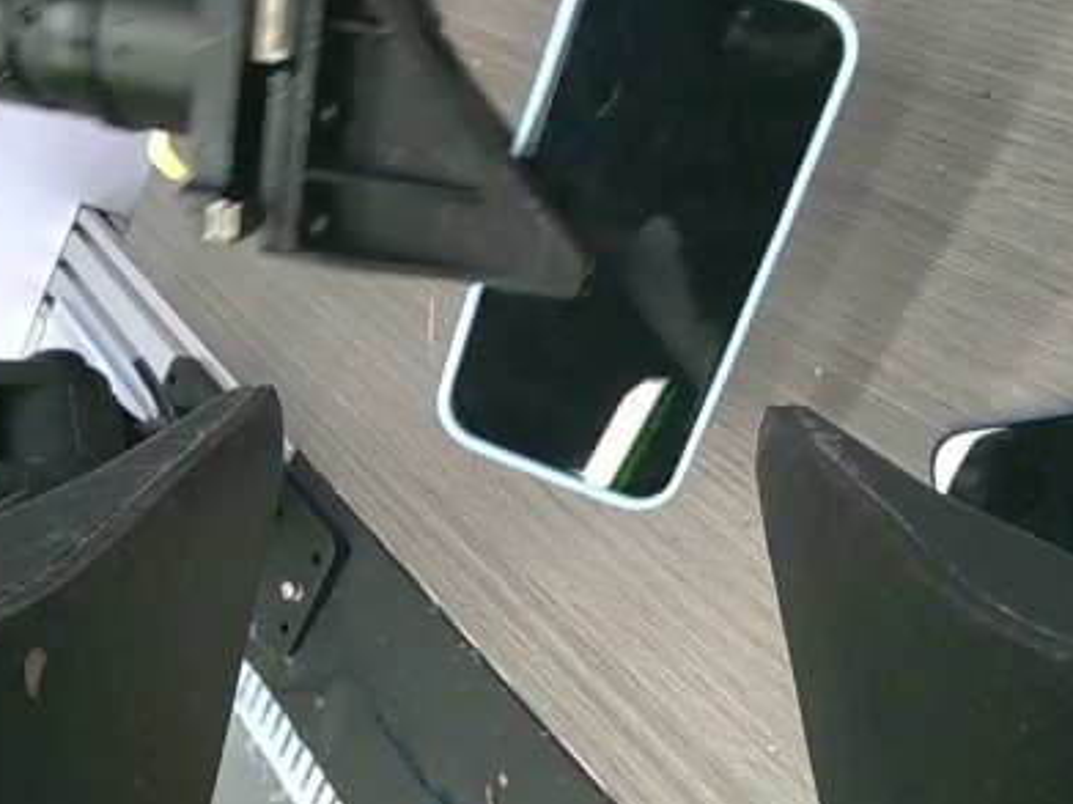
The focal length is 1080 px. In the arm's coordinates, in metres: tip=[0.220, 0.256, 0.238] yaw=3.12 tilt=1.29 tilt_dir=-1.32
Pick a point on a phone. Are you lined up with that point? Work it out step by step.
Phone: pixel (698, 75)
Spot straight below the gripper: (1049, 534)
Offset right in the picture ≈ -0.034 m
Offset up in the picture ≈ 0.110 m
Picture right, in the arm's axes = (cos(yaw), sin(yaw)) = (cos(3.12), sin(3.12)) = (-1.000, 0.022)
Picture up, in the arm's axes = (-sin(yaw), cos(yaw)) = (-0.022, -1.000)
Move = offset right * picture right + offset up * picture up = -0.034 * (-1.000, 0.022) + 0.110 * (-0.022, -1.000) = (0.032, -0.111) m
Goal = tip + move = (0.220, 0.256) + (0.032, -0.111) = (0.252, 0.145) m
Length of the move = sqrt(0.032^2 + (-0.111)^2) = 0.116 m
Lined up (within 0.02 m)? 0.116 >= 0.02, so no
